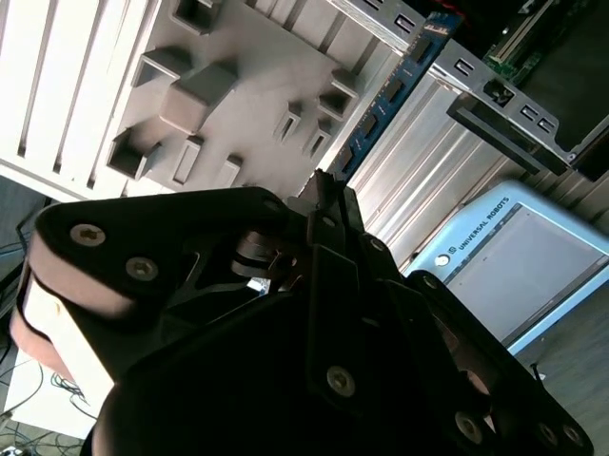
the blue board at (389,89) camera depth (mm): 162
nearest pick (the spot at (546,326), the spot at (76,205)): spot at (76,205)
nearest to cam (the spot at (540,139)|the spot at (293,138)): spot at (540,139)
